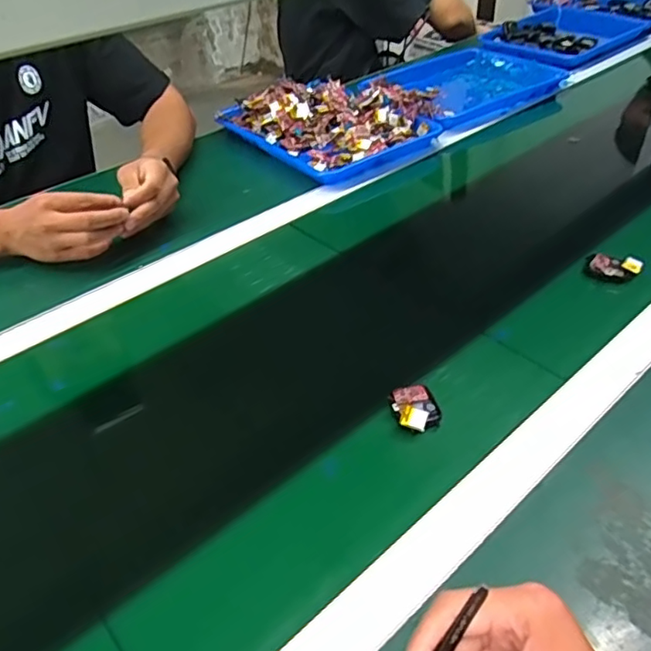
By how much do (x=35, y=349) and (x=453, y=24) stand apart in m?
1.177

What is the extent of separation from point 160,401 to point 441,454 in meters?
0.548

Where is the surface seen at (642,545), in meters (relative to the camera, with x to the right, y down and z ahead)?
(0.224, 0.156, 0.410)

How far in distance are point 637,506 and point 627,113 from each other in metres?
1.695

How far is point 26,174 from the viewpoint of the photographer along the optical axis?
88.7 cm

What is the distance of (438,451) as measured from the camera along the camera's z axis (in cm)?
47.3

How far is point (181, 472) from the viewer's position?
89.7 cm

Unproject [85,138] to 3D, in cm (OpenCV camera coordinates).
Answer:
(-39.4, -30.8, 95.0)

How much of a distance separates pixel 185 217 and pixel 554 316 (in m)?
0.485

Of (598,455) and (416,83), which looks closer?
(598,455)

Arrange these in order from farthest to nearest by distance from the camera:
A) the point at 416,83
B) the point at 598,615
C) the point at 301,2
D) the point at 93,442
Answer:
the point at 301,2 → the point at 416,83 → the point at 93,442 → the point at 598,615

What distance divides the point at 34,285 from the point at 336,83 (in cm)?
62.8

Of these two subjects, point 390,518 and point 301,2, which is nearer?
point 390,518

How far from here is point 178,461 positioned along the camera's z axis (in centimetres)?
89.7

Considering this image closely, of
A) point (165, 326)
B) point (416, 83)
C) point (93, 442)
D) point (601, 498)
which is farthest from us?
point (416, 83)

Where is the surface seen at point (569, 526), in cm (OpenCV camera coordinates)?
(17.8, 14.7, 42.2)

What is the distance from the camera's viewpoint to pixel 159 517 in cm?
87.9

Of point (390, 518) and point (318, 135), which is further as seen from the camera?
point (318, 135)

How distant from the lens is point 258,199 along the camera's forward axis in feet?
2.633

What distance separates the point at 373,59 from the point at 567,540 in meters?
1.236

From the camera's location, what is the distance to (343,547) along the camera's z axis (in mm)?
422

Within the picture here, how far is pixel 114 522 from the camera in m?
0.859

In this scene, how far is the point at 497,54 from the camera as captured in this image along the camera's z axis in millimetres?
1185
